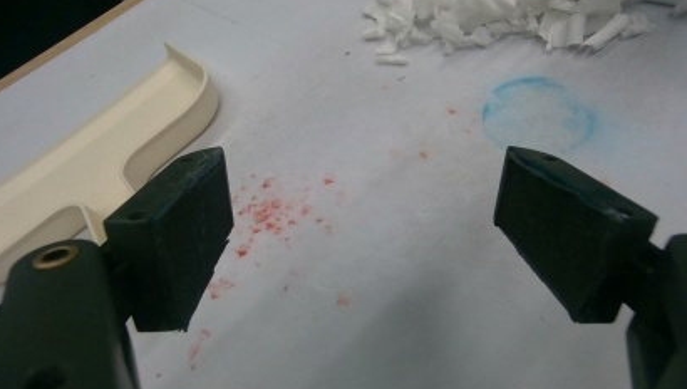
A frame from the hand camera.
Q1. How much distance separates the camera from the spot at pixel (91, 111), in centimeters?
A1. 26.8 cm

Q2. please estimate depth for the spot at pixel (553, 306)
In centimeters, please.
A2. 11.8 cm

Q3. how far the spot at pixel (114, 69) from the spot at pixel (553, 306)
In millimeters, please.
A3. 342 mm

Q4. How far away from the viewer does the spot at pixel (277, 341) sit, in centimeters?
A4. 13.6 cm

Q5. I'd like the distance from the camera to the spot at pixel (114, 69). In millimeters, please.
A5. 297 mm

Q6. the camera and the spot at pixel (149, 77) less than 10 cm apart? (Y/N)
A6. N

